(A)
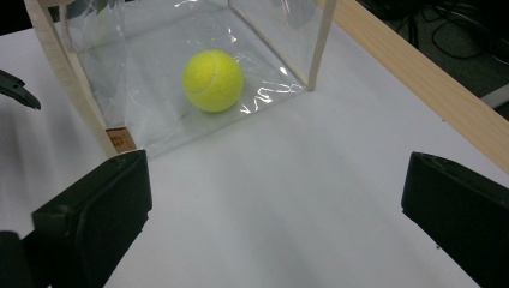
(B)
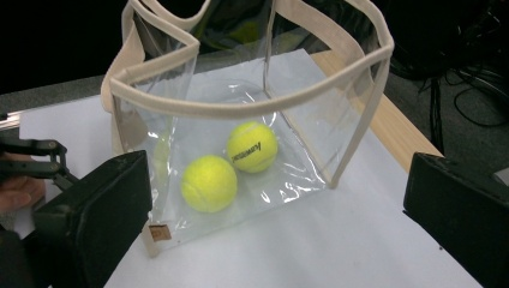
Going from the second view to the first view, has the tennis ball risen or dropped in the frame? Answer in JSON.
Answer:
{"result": "risen"}
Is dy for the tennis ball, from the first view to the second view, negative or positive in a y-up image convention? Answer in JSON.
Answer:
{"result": "negative"}
